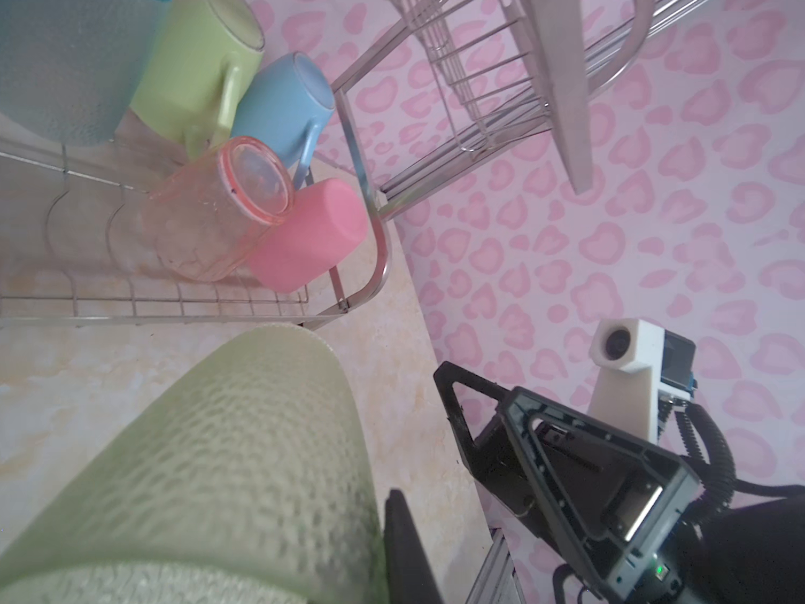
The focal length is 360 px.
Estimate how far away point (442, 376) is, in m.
0.255
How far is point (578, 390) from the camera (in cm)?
67.5
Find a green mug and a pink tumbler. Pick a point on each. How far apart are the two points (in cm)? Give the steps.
Green mug: pixel (209, 48), depth ≈ 26.2 cm
Pink tumbler: pixel (323, 231), depth ≈ 30.3 cm
Gap in the image plane ≈ 14.1 cm
Depth gap = 30.3 - 26.2 = 4.1 cm
Total distance = sqrt(gap in the image plane^2 + depth gap^2) = sqrt(14.1^2 + 4.1^2) = 14.7 cm
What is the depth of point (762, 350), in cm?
54.4
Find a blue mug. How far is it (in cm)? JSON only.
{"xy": [287, 103], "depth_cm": 33.0}
